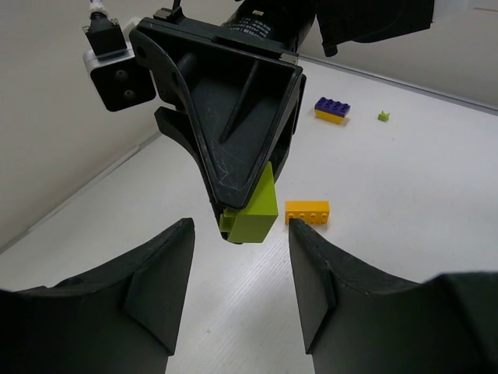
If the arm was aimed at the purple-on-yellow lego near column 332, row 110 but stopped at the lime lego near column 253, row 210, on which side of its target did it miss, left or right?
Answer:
left
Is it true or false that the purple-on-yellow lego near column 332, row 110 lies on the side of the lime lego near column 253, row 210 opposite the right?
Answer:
false
